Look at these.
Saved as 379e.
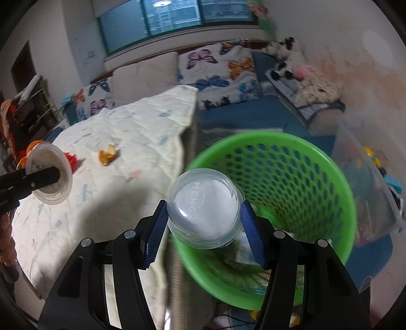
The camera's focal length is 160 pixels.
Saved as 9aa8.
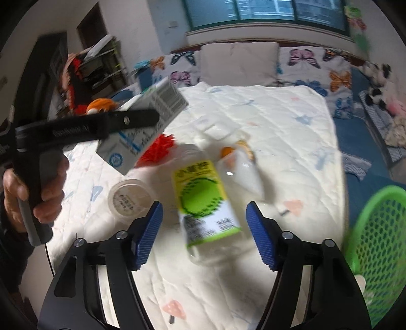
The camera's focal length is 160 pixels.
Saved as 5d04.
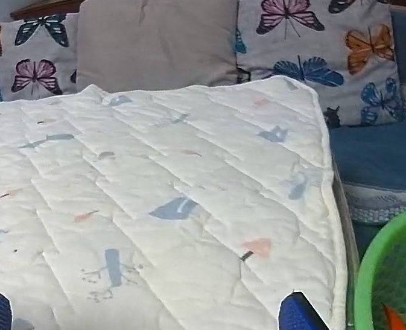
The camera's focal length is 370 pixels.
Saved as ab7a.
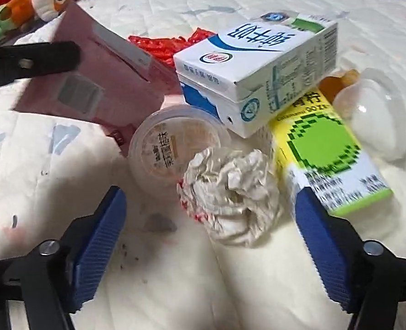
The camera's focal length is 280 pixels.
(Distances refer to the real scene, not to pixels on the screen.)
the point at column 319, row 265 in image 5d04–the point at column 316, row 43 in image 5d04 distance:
97.7 centimetres
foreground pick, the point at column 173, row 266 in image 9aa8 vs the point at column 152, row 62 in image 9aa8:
the point at column 173, row 266 in image 9aa8
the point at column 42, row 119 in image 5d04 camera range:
61.0 centimetres
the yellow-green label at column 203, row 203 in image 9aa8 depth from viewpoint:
14.7 centimetres
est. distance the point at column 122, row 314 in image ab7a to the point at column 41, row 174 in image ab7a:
15.3 centimetres
